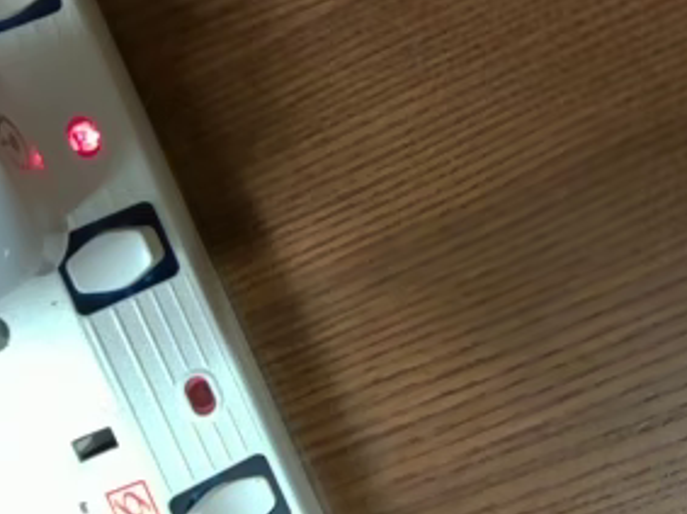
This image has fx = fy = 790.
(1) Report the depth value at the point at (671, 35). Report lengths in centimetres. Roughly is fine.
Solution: 16 centimeters.
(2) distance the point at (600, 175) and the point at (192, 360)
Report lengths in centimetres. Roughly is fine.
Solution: 9 centimeters.
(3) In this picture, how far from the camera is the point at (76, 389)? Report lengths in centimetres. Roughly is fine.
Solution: 15 centimeters.
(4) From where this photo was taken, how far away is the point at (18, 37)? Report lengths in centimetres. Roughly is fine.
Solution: 14 centimeters.
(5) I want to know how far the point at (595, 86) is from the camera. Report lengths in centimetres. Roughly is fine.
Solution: 16 centimeters.
